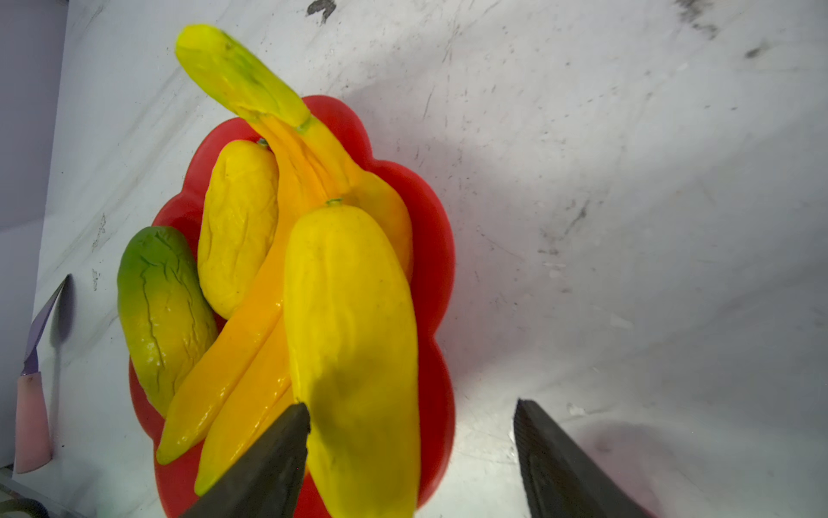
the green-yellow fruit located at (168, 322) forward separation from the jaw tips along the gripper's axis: 8.5 centimetres
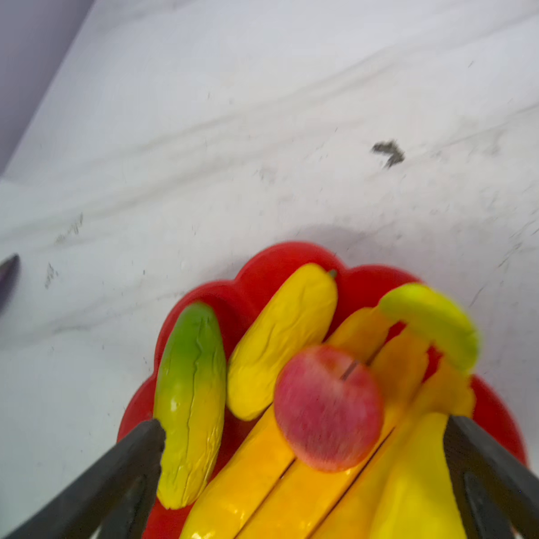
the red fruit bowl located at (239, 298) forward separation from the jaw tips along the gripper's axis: 14.1 centimetres
